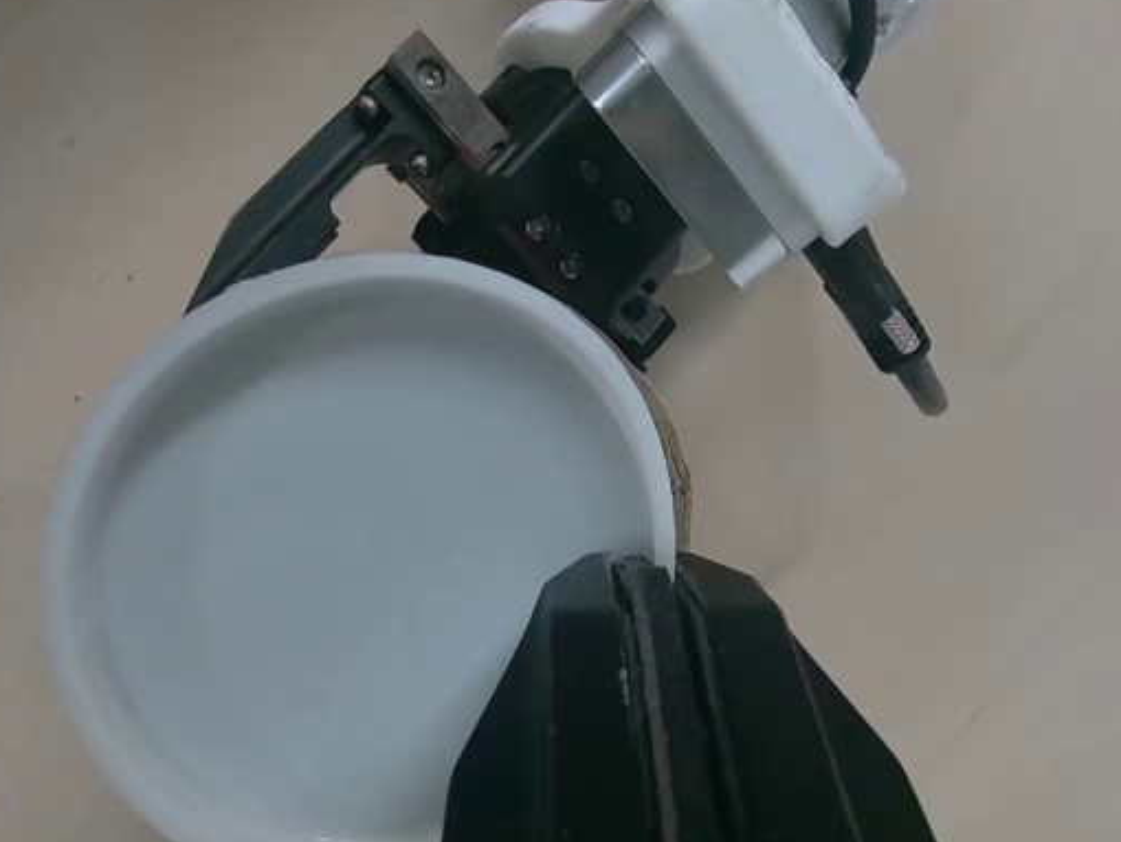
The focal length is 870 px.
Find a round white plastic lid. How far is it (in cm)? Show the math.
Position in the image: (319, 506)
Edges: (143, 812), (530, 288)
Apparent span = √((530 - 143)² + (812 - 288)²) = 651 px
Actual span ≈ 7.0 cm
Distance = focal length · actual span / apparent span = 870 · 7.0 / 651 = 9.4 cm
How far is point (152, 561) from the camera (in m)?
0.097
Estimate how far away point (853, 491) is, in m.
0.271
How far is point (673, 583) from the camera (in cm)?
8.5
